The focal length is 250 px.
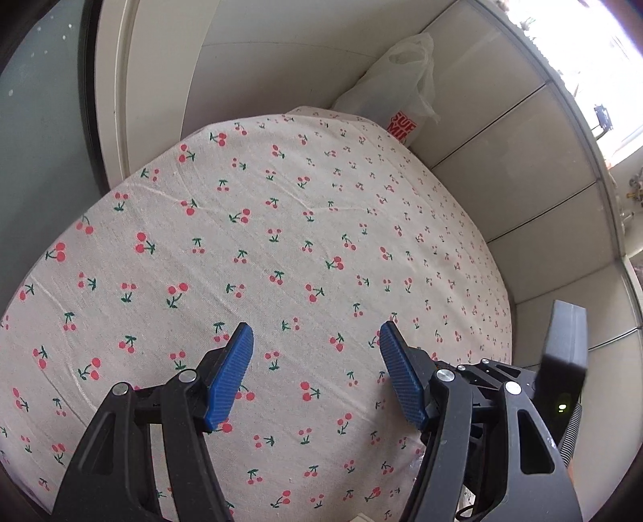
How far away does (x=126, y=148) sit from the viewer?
12.7cm

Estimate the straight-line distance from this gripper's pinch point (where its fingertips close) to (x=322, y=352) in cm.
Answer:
5.3

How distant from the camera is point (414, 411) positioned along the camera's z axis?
0.067 metres

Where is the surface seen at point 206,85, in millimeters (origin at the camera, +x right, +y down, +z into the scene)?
(-157, -258, 257)

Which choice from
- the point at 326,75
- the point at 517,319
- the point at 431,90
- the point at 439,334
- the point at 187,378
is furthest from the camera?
the point at 517,319

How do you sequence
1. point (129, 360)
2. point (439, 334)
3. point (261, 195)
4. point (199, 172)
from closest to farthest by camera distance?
1. point (129, 360)
2. point (199, 172)
3. point (261, 195)
4. point (439, 334)

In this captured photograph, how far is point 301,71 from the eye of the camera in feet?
1.295

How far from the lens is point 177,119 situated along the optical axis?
0.154 meters

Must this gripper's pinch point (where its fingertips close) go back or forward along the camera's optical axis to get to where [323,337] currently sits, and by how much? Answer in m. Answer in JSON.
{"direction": "forward", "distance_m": 0.049}

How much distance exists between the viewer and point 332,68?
1.490 feet

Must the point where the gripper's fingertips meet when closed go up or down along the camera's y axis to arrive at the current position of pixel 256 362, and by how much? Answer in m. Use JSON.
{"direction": "down", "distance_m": 0.027}

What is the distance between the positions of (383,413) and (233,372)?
153mm

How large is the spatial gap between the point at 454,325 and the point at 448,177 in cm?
76.3

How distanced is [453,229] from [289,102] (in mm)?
445

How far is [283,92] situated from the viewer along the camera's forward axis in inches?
16.67

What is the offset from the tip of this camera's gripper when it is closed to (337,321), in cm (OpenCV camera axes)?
(1.6, 0.9, 6.0)

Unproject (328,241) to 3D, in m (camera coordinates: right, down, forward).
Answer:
(0.011, -0.021, 0.216)

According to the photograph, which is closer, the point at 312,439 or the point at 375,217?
the point at 312,439

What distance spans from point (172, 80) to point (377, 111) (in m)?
0.646

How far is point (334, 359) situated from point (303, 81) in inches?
21.58

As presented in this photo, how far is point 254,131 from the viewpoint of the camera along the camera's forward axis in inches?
8.05

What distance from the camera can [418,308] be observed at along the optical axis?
247 millimetres

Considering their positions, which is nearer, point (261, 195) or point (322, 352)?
point (322, 352)

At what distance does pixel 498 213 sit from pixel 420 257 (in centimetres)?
79.4

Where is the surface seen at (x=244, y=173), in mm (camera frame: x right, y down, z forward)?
(-62, -80, 197)

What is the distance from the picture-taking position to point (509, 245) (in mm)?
812

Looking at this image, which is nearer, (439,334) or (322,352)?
(322,352)
